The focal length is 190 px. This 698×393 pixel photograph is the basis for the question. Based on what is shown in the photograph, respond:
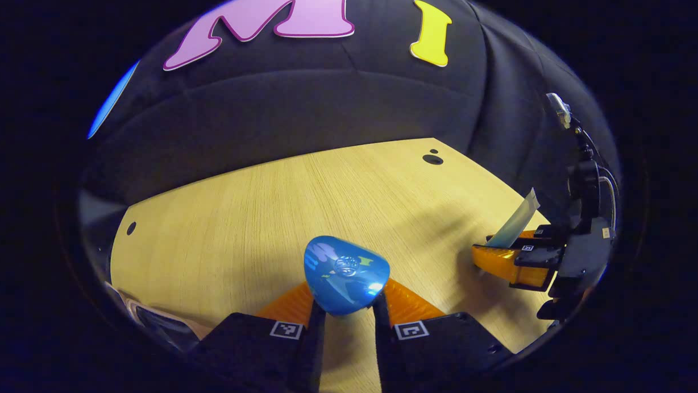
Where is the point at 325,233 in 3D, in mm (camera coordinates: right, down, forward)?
(-35, 62, 260)

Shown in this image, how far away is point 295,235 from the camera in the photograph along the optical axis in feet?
0.84

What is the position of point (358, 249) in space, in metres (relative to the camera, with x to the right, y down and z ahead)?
(0.005, 0.034, 0.097)

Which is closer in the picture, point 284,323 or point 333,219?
point 284,323

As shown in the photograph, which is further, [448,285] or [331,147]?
[331,147]

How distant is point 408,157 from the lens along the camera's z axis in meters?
0.45

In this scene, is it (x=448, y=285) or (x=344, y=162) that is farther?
(x=344, y=162)

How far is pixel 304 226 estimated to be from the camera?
0.885ft

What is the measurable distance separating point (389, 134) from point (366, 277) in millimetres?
493

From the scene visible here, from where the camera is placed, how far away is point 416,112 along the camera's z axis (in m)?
0.45

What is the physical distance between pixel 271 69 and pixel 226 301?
17.25 inches

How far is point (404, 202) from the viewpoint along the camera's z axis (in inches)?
12.46

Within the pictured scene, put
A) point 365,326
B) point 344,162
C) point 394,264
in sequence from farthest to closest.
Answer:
point 344,162 → point 394,264 → point 365,326

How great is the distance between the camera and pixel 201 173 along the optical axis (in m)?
0.34

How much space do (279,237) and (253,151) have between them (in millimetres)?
252

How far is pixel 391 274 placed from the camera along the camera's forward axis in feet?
0.68

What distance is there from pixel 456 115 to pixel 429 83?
0.21 meters

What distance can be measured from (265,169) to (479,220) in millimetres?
479

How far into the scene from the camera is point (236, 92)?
0.815 ft

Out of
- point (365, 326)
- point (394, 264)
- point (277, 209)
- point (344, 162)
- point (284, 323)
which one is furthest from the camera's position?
point (344, 162)

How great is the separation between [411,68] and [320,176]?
0.38 metres

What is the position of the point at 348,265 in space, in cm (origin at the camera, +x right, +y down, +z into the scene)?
(0.0, 4.0, 8.6)

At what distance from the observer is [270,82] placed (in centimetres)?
26.4
